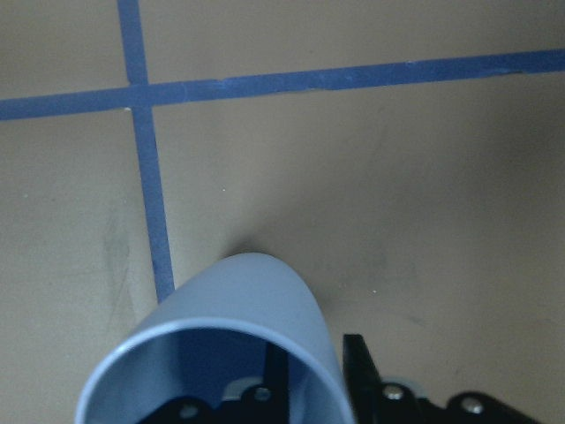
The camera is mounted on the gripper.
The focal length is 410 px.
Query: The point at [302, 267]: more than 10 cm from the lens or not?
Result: yes
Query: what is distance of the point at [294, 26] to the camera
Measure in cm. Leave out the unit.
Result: 18.7
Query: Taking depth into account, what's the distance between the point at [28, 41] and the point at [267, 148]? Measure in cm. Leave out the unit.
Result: 12.3
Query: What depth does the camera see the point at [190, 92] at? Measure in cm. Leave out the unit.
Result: 19.5
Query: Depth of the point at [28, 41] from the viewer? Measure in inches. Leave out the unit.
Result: 7.6
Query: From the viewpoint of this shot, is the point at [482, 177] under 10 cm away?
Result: no
